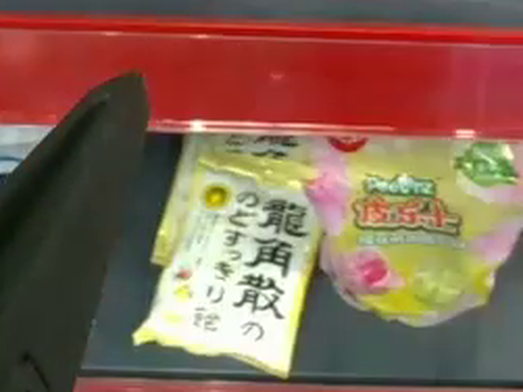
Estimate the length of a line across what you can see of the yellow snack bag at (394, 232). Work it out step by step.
Physical span ≈ 14.5 cm
Edge pixels: (326, 232), (519, 232)
Apparent span = 519 − 326 = 193 px
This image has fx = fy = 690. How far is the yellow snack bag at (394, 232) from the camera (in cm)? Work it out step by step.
Distance from the camera = focal length × physical span / apparent span = 690 × 14.5 / 193 = 51.8 cm
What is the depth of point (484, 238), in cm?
50.0
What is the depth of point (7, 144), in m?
0.626
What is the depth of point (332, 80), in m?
0.230
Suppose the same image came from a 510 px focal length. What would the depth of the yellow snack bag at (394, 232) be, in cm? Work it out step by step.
Distance from the camera = focal length × physical span / apparent span = 510 × 14.5 / 193 = 38.3 cm
